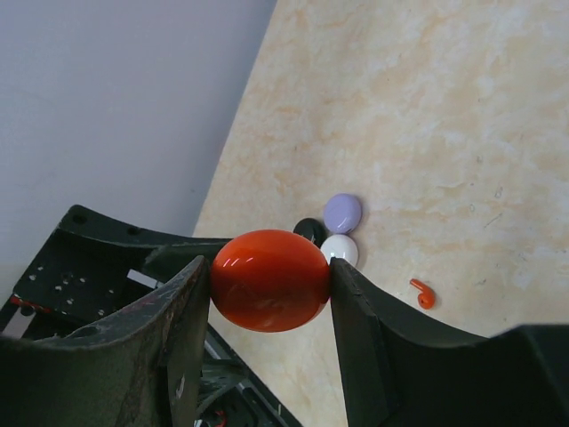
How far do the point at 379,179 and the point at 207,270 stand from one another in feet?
1.014

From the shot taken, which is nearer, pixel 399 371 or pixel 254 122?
pixel 399 371

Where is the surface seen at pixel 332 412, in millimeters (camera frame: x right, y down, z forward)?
(52, 213, 377)

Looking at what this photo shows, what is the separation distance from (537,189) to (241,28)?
634mm

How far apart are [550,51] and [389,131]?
15.9 cm

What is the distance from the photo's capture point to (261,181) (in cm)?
56.8

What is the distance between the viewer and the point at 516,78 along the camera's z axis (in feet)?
1.047

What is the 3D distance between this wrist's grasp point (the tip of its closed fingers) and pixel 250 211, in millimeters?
428

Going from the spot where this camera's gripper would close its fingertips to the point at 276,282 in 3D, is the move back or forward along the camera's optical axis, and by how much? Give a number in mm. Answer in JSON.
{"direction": "back", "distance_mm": 22}

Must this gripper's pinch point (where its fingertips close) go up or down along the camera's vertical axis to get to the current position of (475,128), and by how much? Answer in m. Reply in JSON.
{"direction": "up", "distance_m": 0.106}

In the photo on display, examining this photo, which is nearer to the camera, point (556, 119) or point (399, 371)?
point (399, 371)

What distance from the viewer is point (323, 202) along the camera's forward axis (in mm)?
459

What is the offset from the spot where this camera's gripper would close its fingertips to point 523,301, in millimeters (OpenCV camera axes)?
(195, 48, 127)

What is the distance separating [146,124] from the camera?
0.652 meters

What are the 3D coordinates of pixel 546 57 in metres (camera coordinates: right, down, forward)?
(0.232, -0.141, 0.306)

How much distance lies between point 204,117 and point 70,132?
24.4 centimetres

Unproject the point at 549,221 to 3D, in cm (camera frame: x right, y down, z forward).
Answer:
(21.2, 0.4, 27.6)

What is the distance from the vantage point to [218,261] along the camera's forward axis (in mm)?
132

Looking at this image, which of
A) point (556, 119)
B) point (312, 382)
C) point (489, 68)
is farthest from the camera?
point (312, 382)

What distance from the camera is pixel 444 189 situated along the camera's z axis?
34.4cm

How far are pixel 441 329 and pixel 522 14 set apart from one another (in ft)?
1.267

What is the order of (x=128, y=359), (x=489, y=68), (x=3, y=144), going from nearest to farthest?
(x=128, y=359) < (x=489, y=68) < (x=3, y=144)

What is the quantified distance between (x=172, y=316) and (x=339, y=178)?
14.91 inches

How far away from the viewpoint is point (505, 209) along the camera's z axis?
0.986 ft

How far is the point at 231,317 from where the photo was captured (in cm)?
13.7

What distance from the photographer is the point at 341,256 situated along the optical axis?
39.1cm

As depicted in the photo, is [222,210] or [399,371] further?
[222,210]
